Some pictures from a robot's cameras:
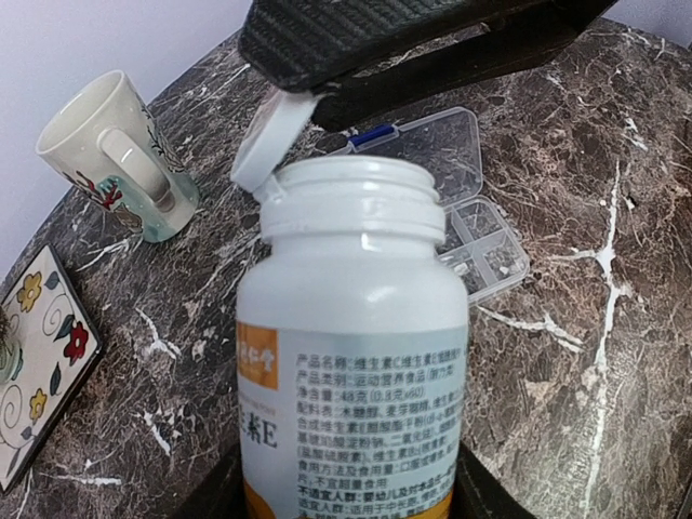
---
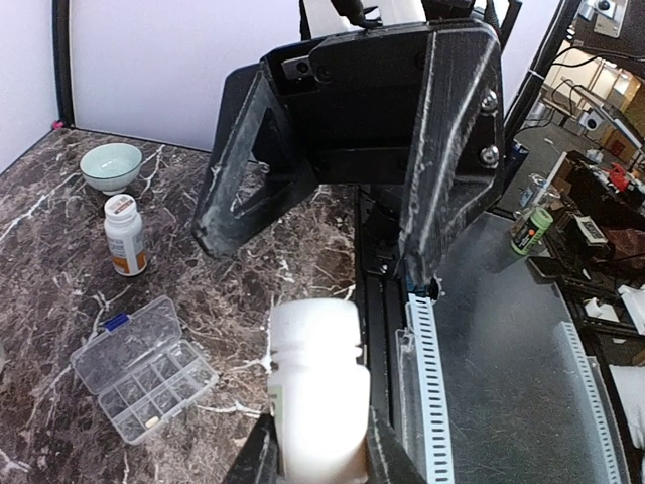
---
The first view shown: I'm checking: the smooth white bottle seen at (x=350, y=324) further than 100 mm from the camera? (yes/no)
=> No.
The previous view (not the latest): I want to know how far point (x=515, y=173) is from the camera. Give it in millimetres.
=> 257 mm.
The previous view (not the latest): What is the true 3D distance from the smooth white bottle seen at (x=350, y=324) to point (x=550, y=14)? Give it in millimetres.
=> My estimate is 101 mm.
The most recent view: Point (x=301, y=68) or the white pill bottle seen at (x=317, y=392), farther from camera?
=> Point (x=301, y=68) is the more distant one.
